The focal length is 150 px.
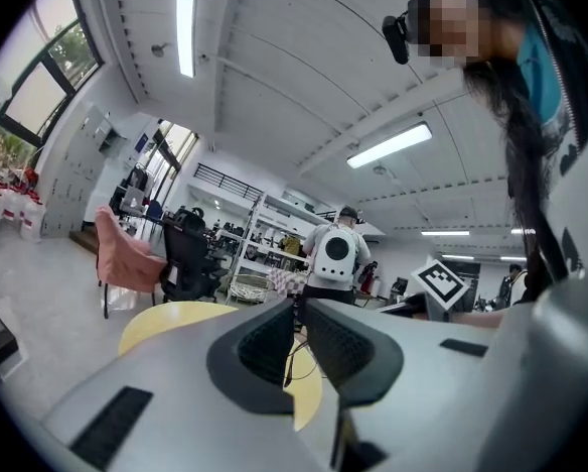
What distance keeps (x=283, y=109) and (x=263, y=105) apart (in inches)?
12.37

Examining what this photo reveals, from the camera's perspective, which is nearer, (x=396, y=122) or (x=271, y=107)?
(x=396, y=122)

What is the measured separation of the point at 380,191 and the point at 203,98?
3746mm

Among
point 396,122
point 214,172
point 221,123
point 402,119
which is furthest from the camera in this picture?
point 214,172

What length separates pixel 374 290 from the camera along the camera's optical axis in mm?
5336

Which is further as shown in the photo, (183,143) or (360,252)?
(183,143)

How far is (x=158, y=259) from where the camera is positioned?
3.651ft

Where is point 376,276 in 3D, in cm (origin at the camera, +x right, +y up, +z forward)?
(319.8, -163.5, 546.4)

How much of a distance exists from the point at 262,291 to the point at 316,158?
231.7 cm

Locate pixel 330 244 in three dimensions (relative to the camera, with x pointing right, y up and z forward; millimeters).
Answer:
(314, -75, 1282)

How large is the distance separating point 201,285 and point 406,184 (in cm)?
345.9

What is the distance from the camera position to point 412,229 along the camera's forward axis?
162.18 inches

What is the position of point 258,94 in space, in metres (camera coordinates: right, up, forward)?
(-0.497, 1.897, 1.546)

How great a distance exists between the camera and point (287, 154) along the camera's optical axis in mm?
2828

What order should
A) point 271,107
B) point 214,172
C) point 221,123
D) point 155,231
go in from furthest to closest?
point 214,172, point 155,231, point 221,123, point 271,107

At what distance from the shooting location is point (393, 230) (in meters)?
4.57

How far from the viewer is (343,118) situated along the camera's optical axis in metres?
1.60

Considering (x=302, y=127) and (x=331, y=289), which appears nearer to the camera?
(x=331, y=289)

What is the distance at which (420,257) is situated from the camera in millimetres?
4381

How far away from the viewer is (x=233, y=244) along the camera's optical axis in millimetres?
5063

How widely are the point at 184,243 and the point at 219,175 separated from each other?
6.53 metres

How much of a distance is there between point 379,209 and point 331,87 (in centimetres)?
300.8

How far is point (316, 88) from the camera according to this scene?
50.62 inches
